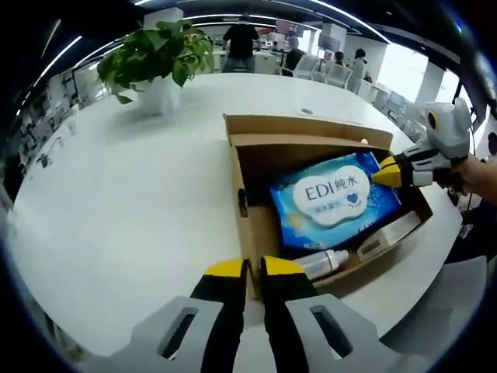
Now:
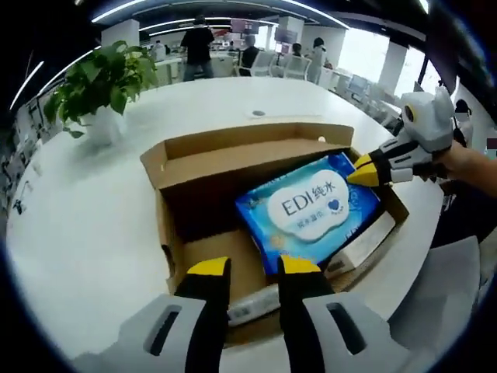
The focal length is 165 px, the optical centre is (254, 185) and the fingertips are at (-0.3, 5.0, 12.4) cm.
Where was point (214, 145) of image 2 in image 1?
[269, 129]
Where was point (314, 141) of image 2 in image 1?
[356, 142]
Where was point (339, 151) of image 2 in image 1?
[368, 150]
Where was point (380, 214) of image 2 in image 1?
[402, 215]
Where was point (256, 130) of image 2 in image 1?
[308, 124]
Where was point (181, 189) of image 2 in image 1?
[247, 153]
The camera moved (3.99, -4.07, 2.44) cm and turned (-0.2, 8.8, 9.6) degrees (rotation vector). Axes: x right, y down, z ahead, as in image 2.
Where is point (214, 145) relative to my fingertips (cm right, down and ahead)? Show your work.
In image 1: (269, 129)
Lens distortion: too large to triangulate
Depth by eye ~ 30.5 cm
Right of the camera ~ -7.7 cm
Down from the camera ~ -7.6 cm
From the fingertips = (right, down, depth) - fingertips = (-7.7, -7.6, 30.5) - (-0.3, 5.0, 12.4) = (-7.4, -12.6, 18.1) cm
Between the fingers? no
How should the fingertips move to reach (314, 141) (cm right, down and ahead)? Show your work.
In image 1: (356, 142)
Lens distortion: too large to triangulate
Depth by eye ~ 31.0 cm
Right of the camera ~ 12.1 cm
Down from the camera ~ -8.8 cm
From the fingertips = (right, down, depth) - fingertips = (12.1, -8.8, 31.0) - (-0.3, 5.0, 12.4) = (12.4, -13.8, 18.6) cm
Between the fingers? no
